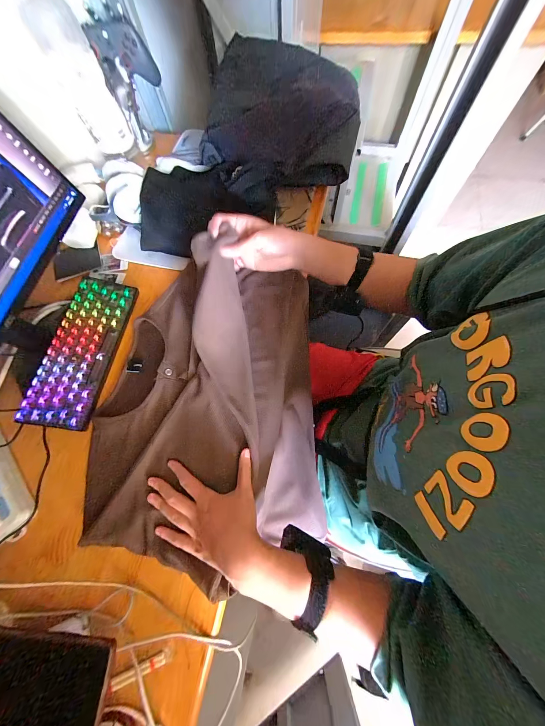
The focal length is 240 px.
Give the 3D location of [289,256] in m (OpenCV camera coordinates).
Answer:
(0.027, -0.175, 0.395)

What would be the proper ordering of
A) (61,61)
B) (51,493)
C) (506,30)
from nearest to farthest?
(51,493) < (61,61) < (506,30)

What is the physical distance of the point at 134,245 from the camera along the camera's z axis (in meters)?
0.56

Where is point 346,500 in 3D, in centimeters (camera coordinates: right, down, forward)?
(15.2, 28.5, 49.6)

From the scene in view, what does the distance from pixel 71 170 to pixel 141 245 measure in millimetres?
257

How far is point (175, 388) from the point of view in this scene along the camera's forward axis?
1.398ft

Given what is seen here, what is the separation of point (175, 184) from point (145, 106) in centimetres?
35.9

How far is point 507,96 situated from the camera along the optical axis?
0.91m

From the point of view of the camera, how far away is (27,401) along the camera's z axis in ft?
1.31

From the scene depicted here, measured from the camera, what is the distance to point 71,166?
1.854ft

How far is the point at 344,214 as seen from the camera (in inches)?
41.53

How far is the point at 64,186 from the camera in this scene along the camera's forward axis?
0.44 meters

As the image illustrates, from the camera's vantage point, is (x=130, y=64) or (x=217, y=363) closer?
(x=217, y=363)

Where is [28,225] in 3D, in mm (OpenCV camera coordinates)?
(-401, -226, 395)

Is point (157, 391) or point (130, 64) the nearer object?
point (157, 391)

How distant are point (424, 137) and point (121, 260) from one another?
1.43 meters

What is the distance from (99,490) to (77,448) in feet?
0.29

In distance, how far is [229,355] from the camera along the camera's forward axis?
1.364ft

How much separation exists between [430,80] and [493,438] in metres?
1.41

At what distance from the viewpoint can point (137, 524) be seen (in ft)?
1.15

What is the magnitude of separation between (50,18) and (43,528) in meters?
0.78

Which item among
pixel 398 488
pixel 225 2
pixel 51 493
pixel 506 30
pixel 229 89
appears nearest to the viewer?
pixel 398 488

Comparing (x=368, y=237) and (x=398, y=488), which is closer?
(x=398, y=488)
